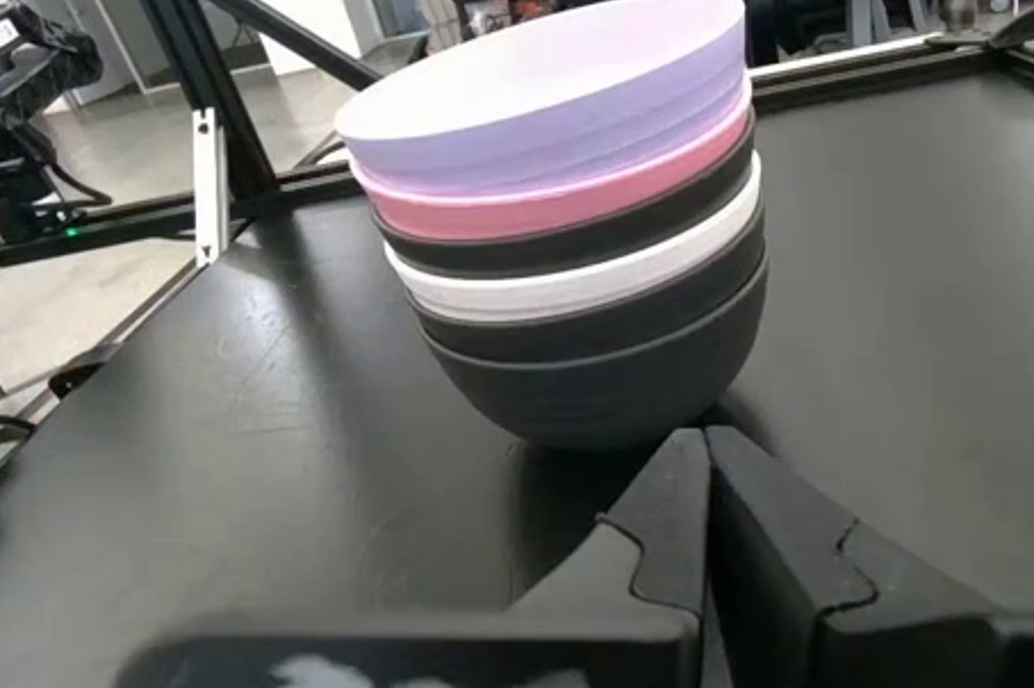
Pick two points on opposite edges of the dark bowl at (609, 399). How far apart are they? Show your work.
Physical size ≈ 11.4 cm
Opposite edges: (471, 401), (756, 338)
Size in pixels = √((756 − 471)² + (401 − 338)²) = 292 px
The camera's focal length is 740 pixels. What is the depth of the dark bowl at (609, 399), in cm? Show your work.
Depth = focal length × physical size ÷ size in pixels = 740 × 11.4 ÷ 292 = 28.9 cm
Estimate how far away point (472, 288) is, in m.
0.248
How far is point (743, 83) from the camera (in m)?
0.254
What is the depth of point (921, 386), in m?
0.334
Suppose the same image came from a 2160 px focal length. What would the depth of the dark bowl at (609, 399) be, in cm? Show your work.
Depth = focal length × physical size ÷ size in pixels = 2160 × 11.4 ÷ 292 = 84.3 cm
